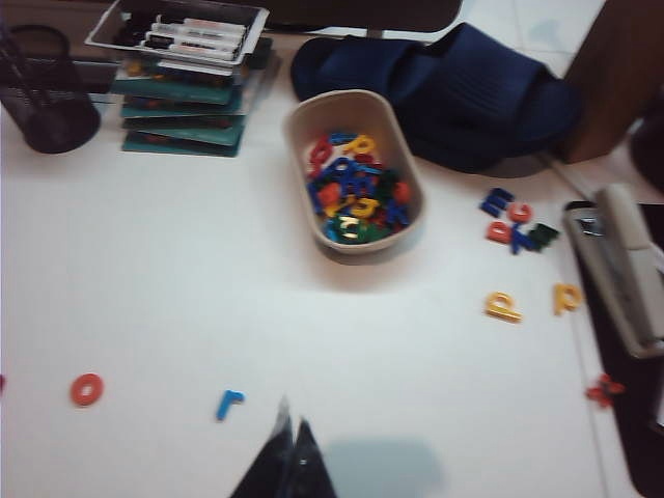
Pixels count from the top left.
### does the point at (x=411, y=102) sit closer to the lens than the point at (x=29, y=465) does
Answer yes or no.
no

### depth of the point at (x=137, y=375)
Looks like 15.7 inches.

### Roughly how far is the point at (x=210, y=256) from the point at (x=30, y=110) in the actual scene?
They're about 9.6 inches apart.

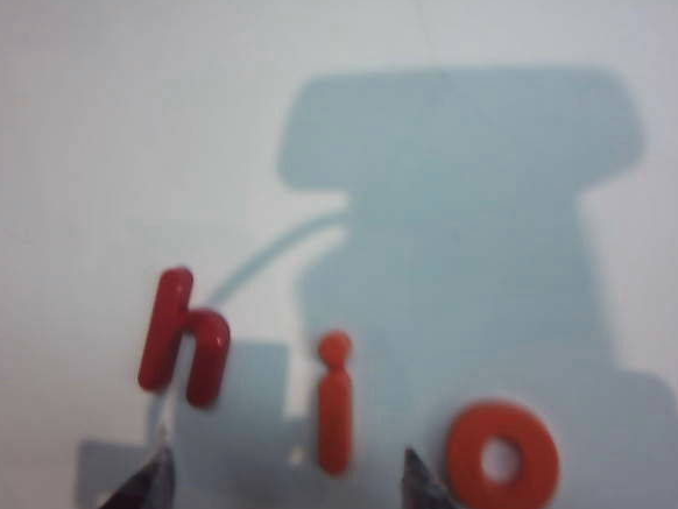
### does the point at (x=11, y=68) sit closer to the lens than the point at (x=421, y=55) does
Answer yes or no.
no

### depth of the point at (x=662, y=82)
Looks like 4.6 inches.

### Roughly how far is the point at (x=136, y=186) from the point at (x=421, y=55) in the actual scene?
They're about 3.2 inches apart.

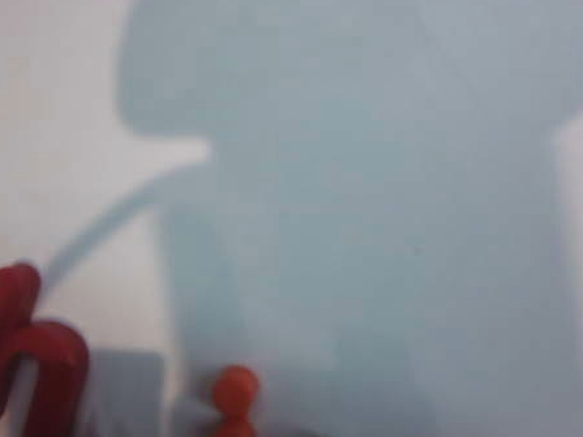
### depth of the point at (x=102, y=120)
Looks like 4.1 inches.

### Roughly how far is the point at (x=344, y=354) from the point at (x=407, y=292) in the actual scene?
They're about 0.6 inches apart.

